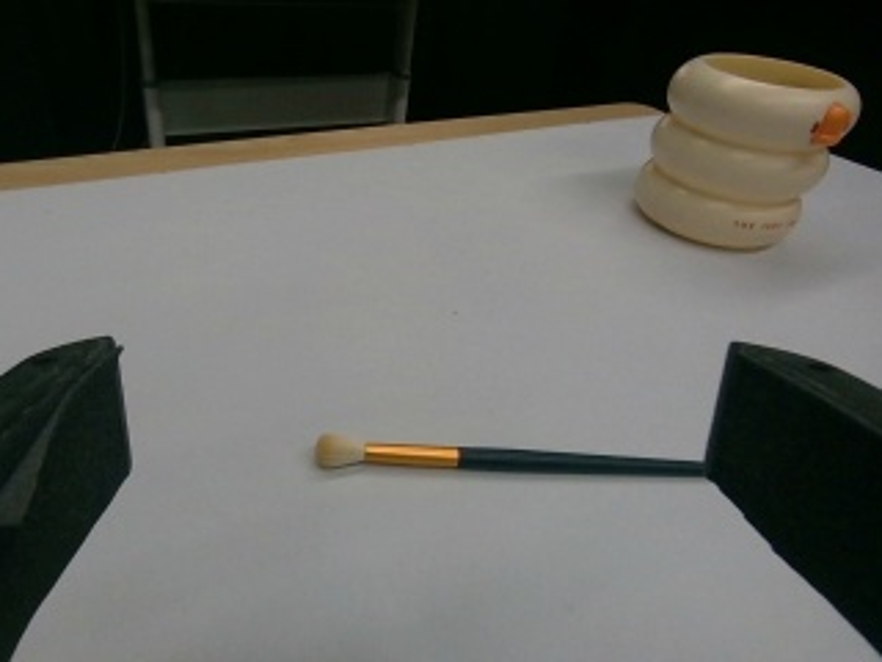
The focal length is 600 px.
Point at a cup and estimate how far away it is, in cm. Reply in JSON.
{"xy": [751, 131], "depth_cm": 33.7}
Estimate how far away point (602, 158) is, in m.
0.505
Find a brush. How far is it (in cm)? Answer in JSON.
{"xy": [340, 450], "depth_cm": 22.3}
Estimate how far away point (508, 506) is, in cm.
21.6
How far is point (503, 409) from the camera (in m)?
0.256
